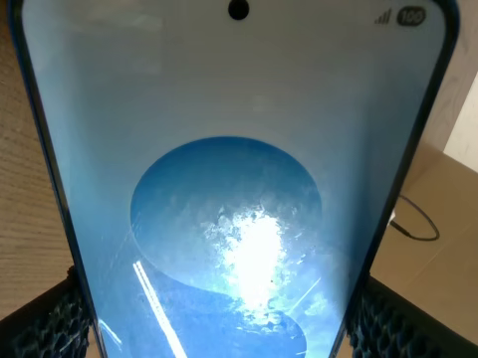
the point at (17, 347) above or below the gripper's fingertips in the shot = Below.
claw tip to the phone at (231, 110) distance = 5.4 cm.
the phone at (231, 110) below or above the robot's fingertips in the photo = Above.
